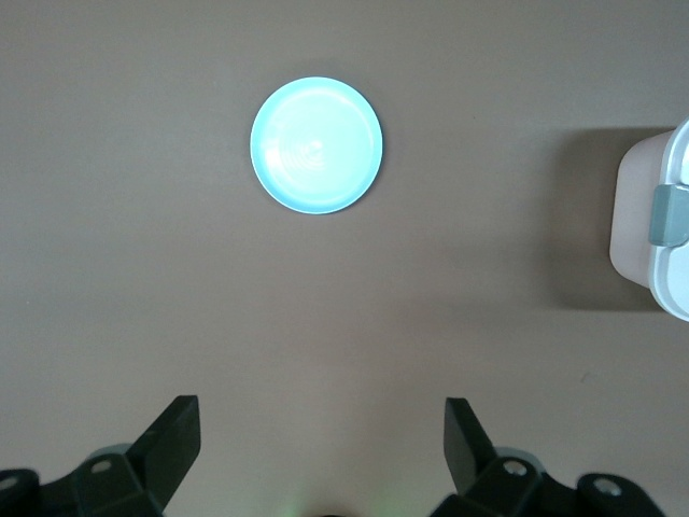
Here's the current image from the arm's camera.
For a two-finger grasp, how wide is the blue plate, in centimeters? No need to be exact. 18
